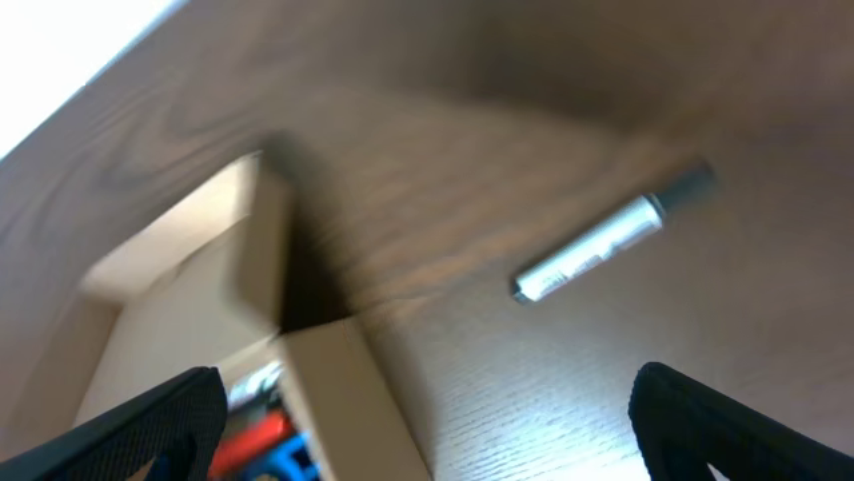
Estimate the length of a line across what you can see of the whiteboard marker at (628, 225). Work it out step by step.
True size: about 14.3 cm
Edge pixels: (513, 293), (713, 175)
Size in pixels = sqrt((713 - 513)^2 + (293 - 175)^2) = 232 px
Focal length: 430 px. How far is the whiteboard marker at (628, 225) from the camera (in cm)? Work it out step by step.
Distance = focal length * true size / size in pixels = 430 * 14.3 / 232 = 26.5 cm
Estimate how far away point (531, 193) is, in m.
0.30
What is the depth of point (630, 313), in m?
0.27
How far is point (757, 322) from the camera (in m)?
0.25
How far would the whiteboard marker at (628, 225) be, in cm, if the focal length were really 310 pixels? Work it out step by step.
Distance = focal length * true size / size in pixels = 310 * 14.3 / 232 = 19.1 cm
